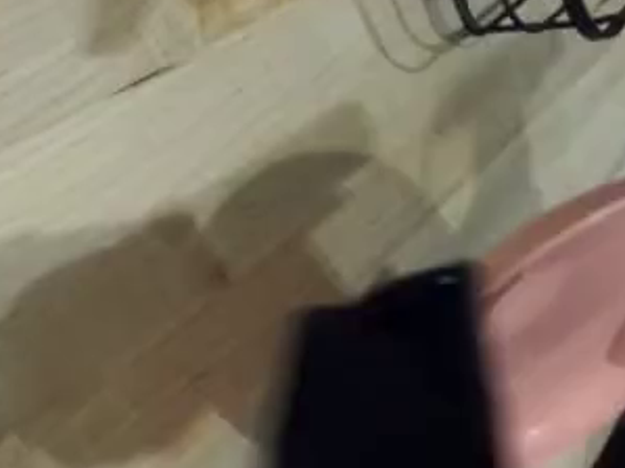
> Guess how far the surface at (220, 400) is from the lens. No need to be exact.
About 33 cm.
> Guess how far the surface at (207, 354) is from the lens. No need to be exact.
About 32 cm.
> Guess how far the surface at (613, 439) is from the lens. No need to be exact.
About 55 cm.
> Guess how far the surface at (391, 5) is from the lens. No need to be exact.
About 40 cm.
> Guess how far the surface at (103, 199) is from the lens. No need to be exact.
About 30 cm.
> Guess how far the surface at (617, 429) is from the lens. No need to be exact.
About 56 cm.
